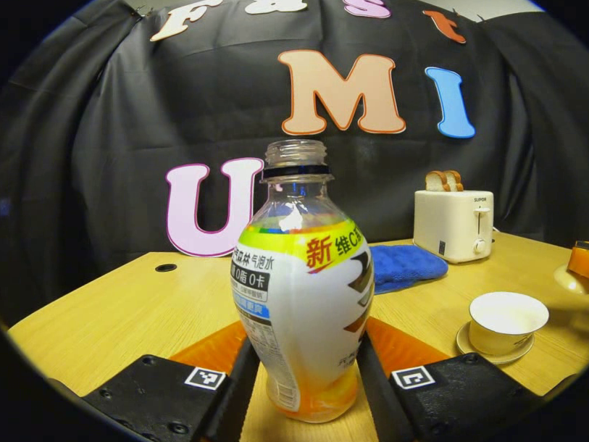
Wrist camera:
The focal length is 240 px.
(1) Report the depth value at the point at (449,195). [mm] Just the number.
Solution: 445
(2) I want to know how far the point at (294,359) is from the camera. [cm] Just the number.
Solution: 8.8
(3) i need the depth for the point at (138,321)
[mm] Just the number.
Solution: 264
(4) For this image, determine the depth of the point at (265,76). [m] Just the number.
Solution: 0.593
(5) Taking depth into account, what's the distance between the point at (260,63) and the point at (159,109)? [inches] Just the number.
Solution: 15.4
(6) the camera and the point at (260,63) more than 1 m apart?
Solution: Nope
